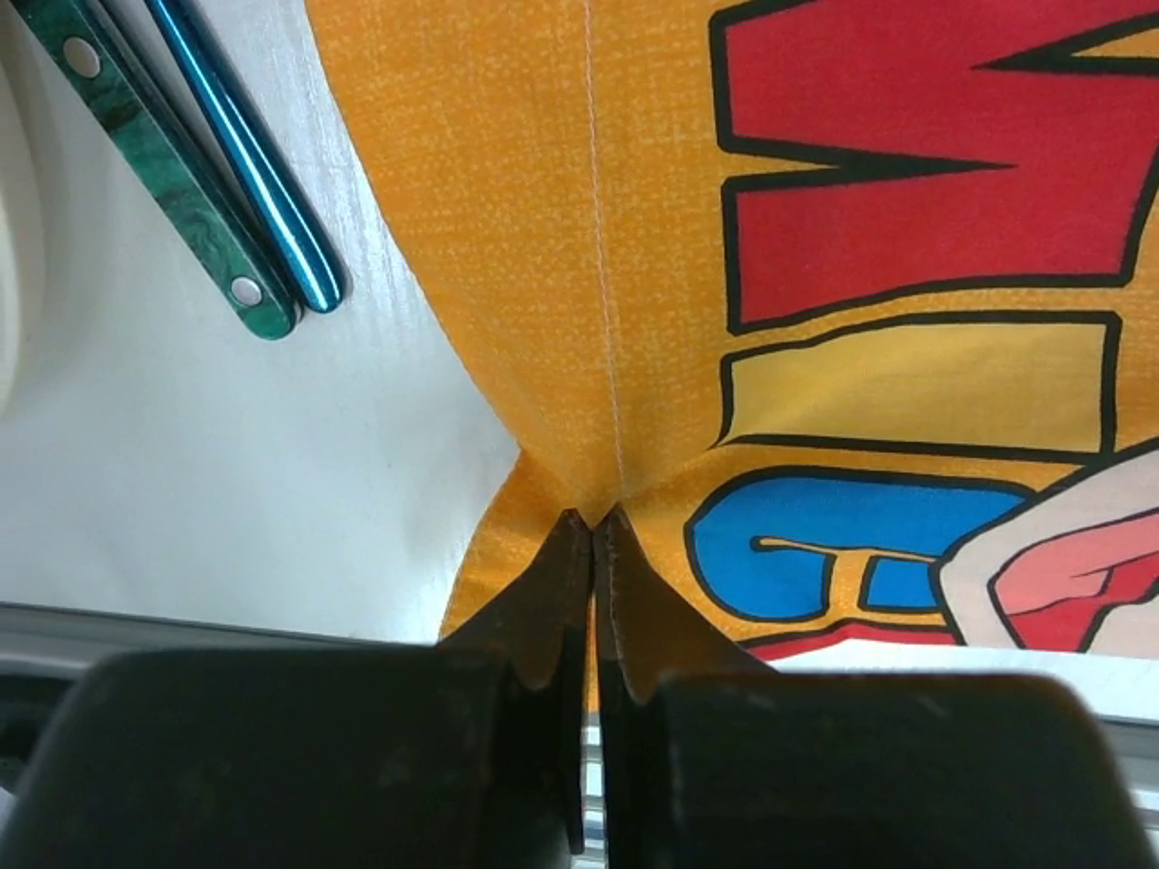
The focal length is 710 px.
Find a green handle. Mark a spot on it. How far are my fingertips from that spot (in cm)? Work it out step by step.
Where the fingertips would meet: at (593, 527), depth ≈ 14.9 cm
Green handle: at (111, 80), depth ≈ 12.3 cm
Forward = object depth − fingertip depth = 12.3 − 14.9 = -2.6 cm
Right of the fingertips ≈ -8.5 cm
Down from the fingertips ≈ -8.2 cm
Distance = √(forward² + right² + down²) = √((-2.6)² + (-8.5)² + (-8.2)²) = 12.1 cm
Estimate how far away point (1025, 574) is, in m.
0.16
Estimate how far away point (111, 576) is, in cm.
21.7
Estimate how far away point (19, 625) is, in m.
0.23
